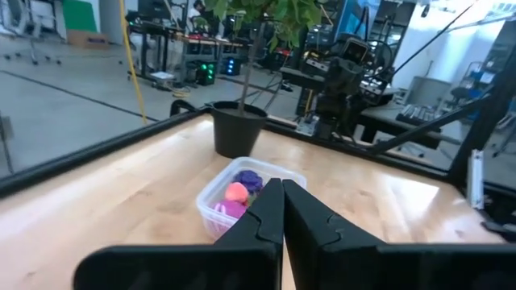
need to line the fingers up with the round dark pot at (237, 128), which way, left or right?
Left.

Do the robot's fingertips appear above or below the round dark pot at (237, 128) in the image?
Below.

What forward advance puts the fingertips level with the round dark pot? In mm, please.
410mm.

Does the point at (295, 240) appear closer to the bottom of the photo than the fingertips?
Yes.

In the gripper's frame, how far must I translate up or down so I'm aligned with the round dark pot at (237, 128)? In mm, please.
Down 88mm.

